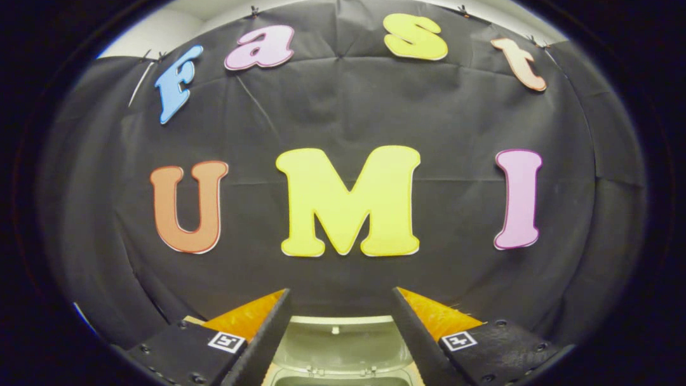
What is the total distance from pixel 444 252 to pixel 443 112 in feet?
1.308

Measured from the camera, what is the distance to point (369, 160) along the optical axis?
45.9 cm

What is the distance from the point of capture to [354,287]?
1.554ft

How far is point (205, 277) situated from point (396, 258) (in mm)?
556

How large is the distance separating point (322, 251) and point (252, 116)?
1.431 ft

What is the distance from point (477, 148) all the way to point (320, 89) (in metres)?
0.425

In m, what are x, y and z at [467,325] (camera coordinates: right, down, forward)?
(0.068, 0.079, 0.070)

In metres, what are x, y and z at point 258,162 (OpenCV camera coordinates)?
(-0.209, -0.088, 0.475)

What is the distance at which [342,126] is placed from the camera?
461 millimetres

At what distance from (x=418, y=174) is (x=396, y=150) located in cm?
8.0

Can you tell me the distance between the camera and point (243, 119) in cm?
46.9

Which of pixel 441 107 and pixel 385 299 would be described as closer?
pixel 441 107

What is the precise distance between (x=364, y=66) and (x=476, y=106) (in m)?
0.313

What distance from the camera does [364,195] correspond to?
1.517 ft

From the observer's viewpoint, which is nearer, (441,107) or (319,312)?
(441,107)

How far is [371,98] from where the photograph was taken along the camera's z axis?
1.466ft

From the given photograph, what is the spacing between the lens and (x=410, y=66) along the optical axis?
1.374ft

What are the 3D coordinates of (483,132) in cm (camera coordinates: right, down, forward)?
(35.6, -18.3, 40.6)

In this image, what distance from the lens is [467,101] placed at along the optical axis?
1.334 ft

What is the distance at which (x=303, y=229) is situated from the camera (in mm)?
472
